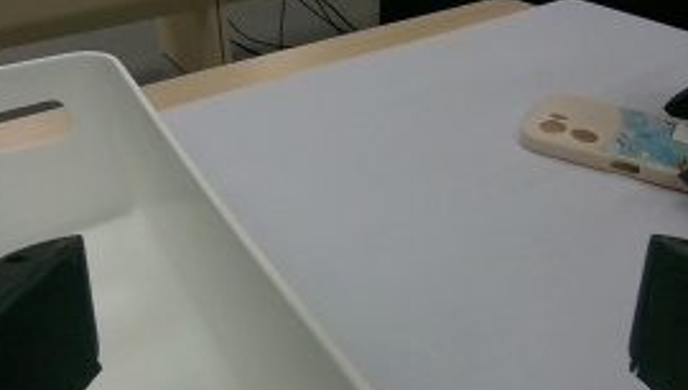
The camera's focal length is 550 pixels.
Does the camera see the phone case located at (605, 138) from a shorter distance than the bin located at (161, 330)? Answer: No
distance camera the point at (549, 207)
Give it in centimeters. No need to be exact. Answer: About 34 cm.
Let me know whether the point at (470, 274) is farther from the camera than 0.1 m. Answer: Yes
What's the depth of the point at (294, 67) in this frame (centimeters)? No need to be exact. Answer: Its depth is about 54 cm.
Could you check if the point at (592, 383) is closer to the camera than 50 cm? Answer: Yes
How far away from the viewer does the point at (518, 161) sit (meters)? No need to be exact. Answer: 0.38 m, roughly.
